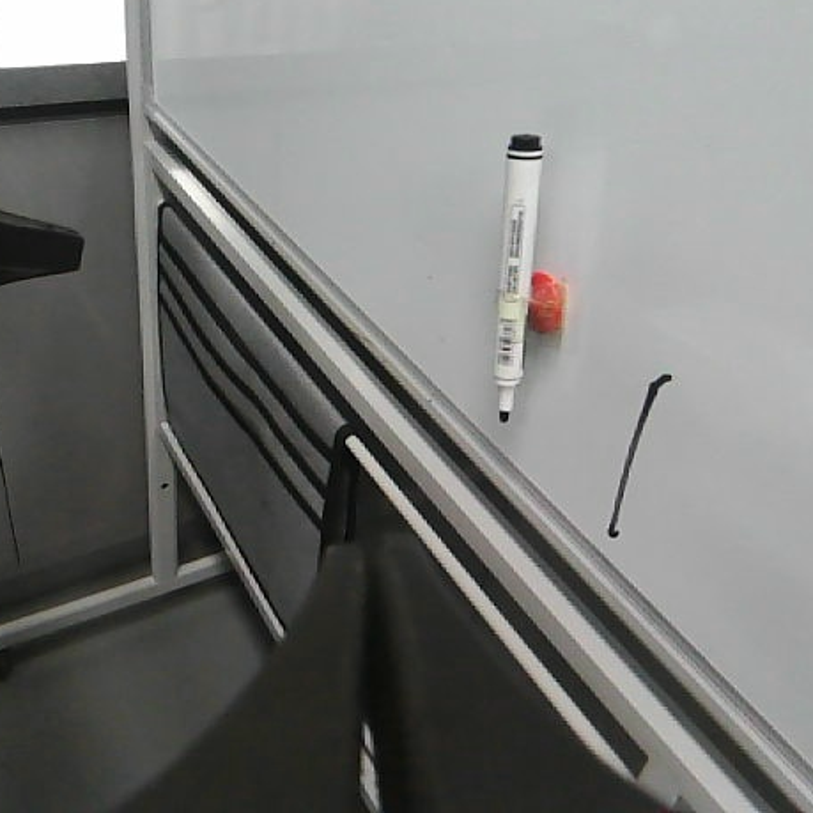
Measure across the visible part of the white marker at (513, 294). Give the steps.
Real size: about 14.7 cm
Edge pixels: (503, 420), (526, 134)
Size in the image = sqrt((526 - 503)^2 + (420 - 134)^2) = 287 px
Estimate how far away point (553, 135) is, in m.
0.38
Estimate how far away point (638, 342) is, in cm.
36.4
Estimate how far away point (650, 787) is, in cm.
41.3
